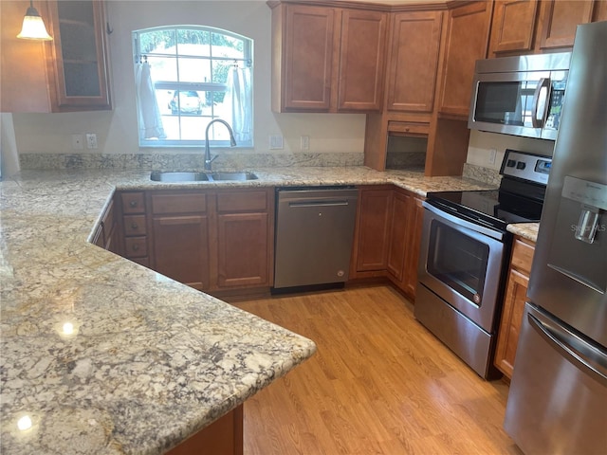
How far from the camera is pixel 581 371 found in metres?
1.64

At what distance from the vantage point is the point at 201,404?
0.86 meters

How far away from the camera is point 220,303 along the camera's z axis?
1.28 metres

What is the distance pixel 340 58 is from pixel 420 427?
2527mm

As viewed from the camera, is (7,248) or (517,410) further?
(517,410)

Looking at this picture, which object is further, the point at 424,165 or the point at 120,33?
the point at 424,165

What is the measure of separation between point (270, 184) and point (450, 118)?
1.34m

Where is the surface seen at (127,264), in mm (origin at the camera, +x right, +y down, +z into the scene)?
(-585, 124, 1540)

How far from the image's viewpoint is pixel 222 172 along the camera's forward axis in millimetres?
3549

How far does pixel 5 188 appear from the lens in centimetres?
267

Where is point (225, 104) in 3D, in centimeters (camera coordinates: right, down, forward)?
(-62, -97, 364)

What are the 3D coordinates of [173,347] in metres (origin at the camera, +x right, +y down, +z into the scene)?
(-0.29, 0.27, 1.04)

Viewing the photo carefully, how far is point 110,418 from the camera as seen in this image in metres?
0.81

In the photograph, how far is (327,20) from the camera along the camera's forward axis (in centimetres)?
331

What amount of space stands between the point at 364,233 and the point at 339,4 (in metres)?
1.66

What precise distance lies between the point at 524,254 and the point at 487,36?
1.46m

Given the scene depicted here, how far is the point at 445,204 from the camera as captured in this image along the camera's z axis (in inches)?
108

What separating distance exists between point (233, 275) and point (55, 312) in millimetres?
2141

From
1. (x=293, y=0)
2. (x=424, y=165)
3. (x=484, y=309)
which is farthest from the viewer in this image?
(x=424, y=165)

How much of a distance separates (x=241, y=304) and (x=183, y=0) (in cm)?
221

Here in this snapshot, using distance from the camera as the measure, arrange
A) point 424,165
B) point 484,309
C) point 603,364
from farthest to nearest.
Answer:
point 424,165
point 484,309
point 603,364

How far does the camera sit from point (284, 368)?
3.27 ft

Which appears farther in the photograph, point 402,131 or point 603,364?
point 402,131
